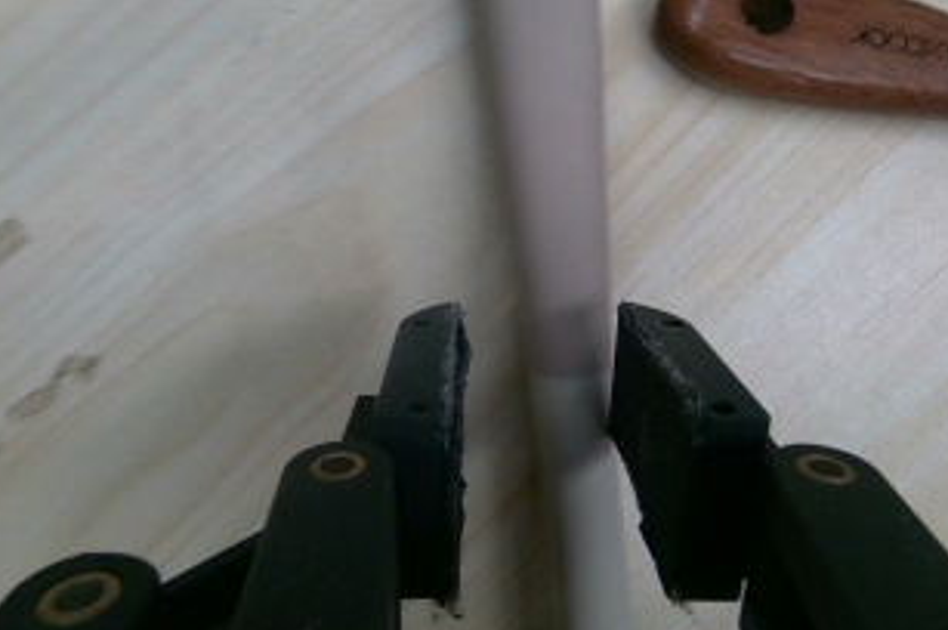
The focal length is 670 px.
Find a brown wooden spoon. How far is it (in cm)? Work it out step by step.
Location: (773, 29)
Edges: (890, 110), (912, 1)
Span in the image = √((912 - 890)² + (110 - 1)²) = 111 px
Physical span ≈ 1.9 cm
Depth = focal length × physical span / span in the image = 670 × 1.9 / 111 = 11.5 cm
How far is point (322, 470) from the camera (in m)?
0.07
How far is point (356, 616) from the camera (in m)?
0.05
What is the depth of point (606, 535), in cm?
11.0
